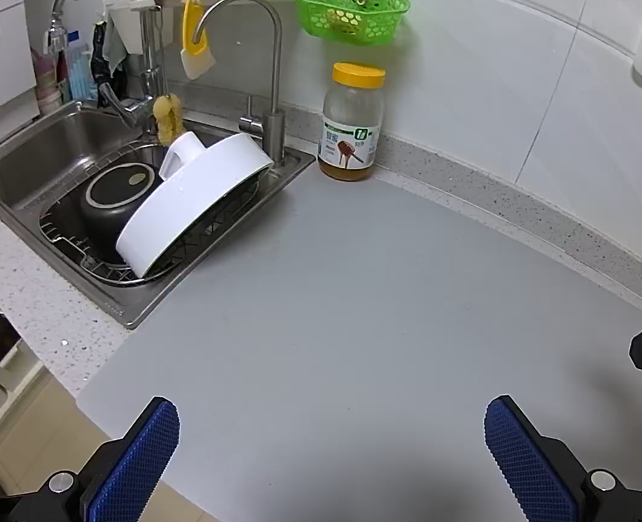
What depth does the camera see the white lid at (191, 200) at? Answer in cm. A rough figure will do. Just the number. 35
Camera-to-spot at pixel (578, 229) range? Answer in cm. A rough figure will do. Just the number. 47
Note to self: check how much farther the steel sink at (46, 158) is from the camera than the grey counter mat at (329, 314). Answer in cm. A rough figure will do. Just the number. 36
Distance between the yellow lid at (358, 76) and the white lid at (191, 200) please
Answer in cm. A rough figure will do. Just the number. 27
